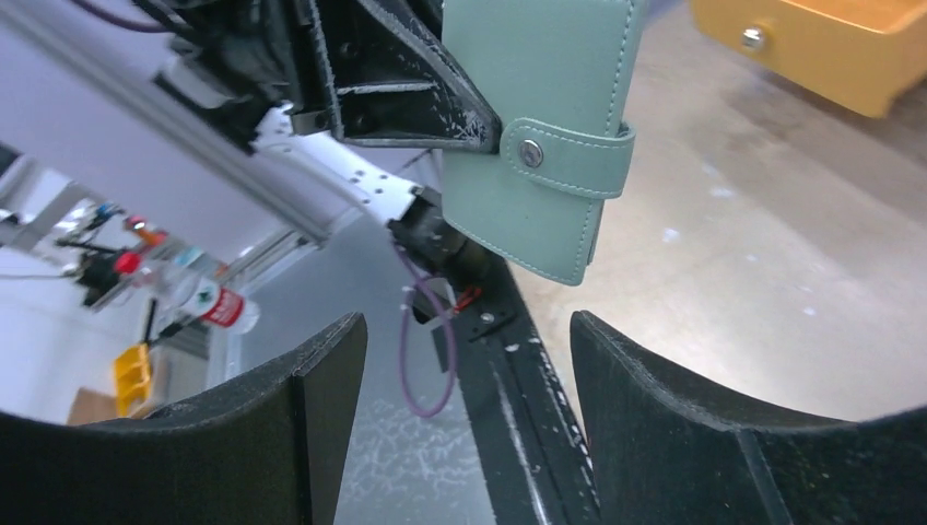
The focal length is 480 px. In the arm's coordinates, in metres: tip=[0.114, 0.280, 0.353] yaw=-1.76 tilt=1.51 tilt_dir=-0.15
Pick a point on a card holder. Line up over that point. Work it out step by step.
Card holder: pixel (546, 51)
Going straight down, the gripper lands at: (692, 487)
Gap right in the picture ~ 0.047 m (measured parallel to the ground, though from here the point appears left of the landing spot)
Gap up in the picture ~ 0.067 m
Picture right, in the arm's axes = (cos(yaw), sin(yaw)) = (cos(-1.76), sin(-1.76)) = (-0.188, -0.982)
Picture up, in the arm's axes = (-sin(yaw), cos(yaw)) = (0.982, -0.188)
Move = gap right * picture right + gap up * picture up = 0.047 * (-0.188, -0.982) + 0.067 * (0.982, -0.188) = (0.057, -0.059) m
Goal = tip + move = (0.114, 0.280) + (0.057, -0.059) = (0.171, 0.221) m
Distance to move = sqrt(0.057**2 + (-0.059)**2) = 0.082 m
Lined up already (within 0.02 m)? 0.082 >= 0.02, so no
